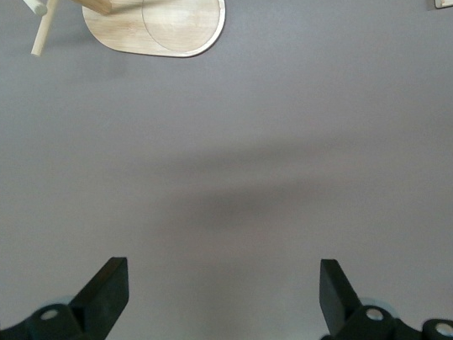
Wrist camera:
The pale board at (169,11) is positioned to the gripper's left.
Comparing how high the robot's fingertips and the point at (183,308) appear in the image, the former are higher.
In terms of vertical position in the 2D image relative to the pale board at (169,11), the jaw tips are further down.
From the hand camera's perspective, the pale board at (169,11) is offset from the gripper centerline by 232 millimetres up.
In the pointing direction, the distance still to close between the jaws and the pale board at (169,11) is 354 millimetres.
